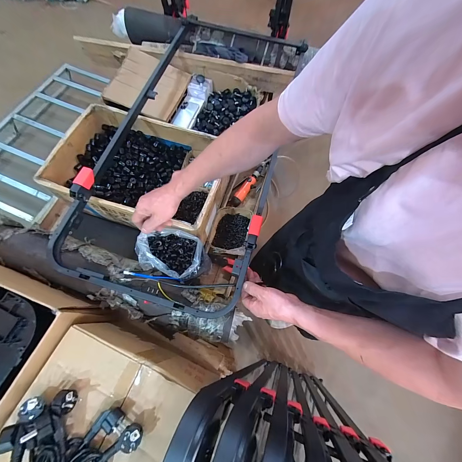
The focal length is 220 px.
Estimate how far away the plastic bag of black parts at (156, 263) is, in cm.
66.7
